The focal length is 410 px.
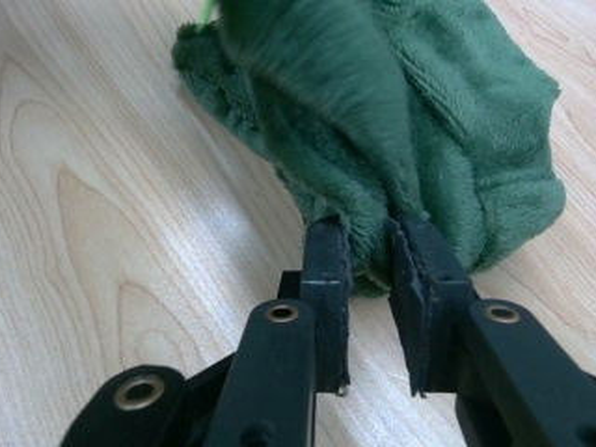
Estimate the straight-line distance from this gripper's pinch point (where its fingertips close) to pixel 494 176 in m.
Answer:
0.04

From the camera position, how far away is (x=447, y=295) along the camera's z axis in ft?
0.23

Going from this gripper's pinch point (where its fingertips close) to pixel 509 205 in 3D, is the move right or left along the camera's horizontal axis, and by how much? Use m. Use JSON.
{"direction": "right", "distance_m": 0.042}

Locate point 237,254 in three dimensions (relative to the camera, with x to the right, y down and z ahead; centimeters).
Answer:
(-2.2, 1.2, 15.5)

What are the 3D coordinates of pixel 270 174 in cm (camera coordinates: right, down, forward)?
(-1.1, -2.1, 17.4)

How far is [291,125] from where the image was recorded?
0.381 ft

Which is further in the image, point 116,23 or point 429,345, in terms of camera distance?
point 116,23

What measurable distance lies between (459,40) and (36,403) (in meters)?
0.17

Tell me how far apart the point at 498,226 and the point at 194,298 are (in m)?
0.10

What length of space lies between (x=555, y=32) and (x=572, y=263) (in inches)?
6.46

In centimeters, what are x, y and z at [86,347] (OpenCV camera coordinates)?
(-6.8, 4.0, 13.7)

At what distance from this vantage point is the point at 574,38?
238mm

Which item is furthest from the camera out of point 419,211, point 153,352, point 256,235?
point 256,235

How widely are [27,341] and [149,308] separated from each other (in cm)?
3.7

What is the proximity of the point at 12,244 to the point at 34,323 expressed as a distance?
32mm

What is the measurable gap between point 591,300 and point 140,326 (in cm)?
17.3

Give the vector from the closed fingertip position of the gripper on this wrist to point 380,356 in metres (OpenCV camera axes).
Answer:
(0.010, 0.040, 0.028)

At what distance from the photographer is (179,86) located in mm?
195

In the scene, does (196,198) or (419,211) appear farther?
(196,198)

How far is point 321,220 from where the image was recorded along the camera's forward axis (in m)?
0.10

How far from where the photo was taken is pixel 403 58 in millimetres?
114

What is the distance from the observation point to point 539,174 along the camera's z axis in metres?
0.11

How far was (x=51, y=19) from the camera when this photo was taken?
0.21 meters

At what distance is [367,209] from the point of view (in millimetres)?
101

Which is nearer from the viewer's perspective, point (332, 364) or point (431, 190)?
point (332, 364)

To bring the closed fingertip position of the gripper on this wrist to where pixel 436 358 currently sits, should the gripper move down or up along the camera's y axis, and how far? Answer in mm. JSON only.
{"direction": "down", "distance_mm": 19}

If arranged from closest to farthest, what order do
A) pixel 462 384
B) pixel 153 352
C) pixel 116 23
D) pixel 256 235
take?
pixel 462 384
pixel 153 352
pixel 256 235
pixel 116 23
